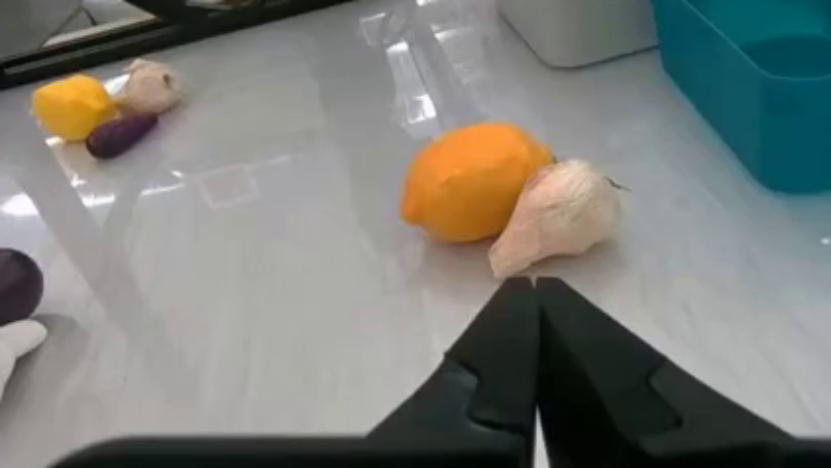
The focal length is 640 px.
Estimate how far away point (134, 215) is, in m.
0.398
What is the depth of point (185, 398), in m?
0.269
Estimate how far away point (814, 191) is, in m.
0.304
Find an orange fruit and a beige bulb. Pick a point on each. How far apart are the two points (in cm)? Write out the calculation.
Orange fruit: pixel (474, 181), depth ~ 29.6 cm
Beige bulb: pixel (549, 213), depth ~ 27.8 cm
Gap across the image ~ 3.5 cm
Depth gap = 29.6 - 27.8 = 1.8 cm
Distance = sqrt(gap across the image**2 + depth gap**2) = sqrt(3.5**2 + 1.8**2) = 3.9 cm
